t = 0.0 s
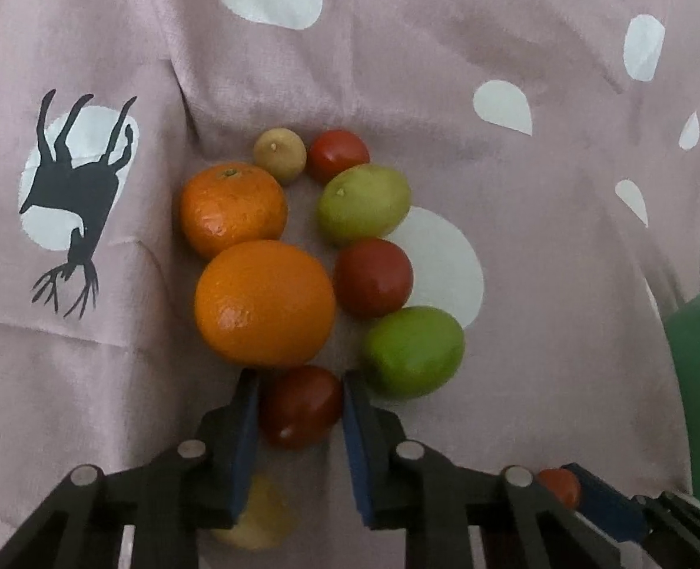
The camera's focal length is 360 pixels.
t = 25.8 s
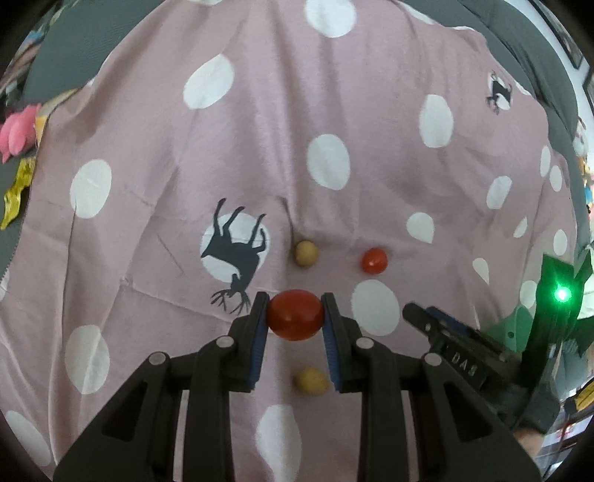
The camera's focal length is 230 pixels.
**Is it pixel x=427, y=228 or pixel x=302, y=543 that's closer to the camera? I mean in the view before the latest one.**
pixel x=302, y=543

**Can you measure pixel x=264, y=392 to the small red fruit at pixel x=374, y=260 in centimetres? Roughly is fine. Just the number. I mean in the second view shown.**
18

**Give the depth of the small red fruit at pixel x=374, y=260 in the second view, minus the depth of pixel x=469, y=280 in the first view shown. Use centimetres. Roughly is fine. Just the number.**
8

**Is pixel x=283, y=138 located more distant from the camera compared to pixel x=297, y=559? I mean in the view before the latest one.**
yes

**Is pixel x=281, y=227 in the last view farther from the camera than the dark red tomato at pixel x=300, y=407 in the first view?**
yes

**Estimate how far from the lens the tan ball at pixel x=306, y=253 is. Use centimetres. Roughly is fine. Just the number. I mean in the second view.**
23

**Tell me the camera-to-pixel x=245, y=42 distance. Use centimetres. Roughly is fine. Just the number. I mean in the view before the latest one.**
14

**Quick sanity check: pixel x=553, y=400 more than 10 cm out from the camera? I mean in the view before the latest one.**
yes

